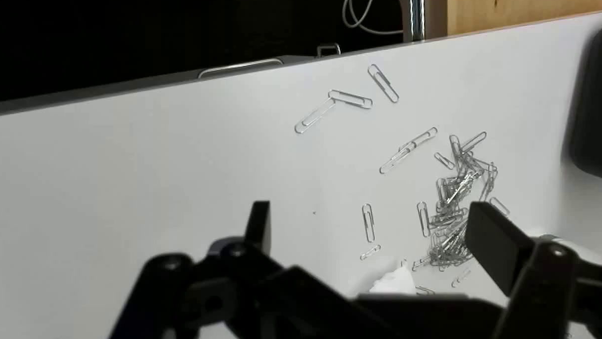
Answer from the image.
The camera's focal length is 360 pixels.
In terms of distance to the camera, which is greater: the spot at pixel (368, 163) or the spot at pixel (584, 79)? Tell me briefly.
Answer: It would be the spot at pixel (584, 79).
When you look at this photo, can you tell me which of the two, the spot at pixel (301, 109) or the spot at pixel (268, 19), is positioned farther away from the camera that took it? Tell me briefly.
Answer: The more distant is the spot at pixel (268, 19).
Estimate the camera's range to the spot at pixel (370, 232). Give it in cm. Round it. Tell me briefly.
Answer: I'd estimate 39cm.
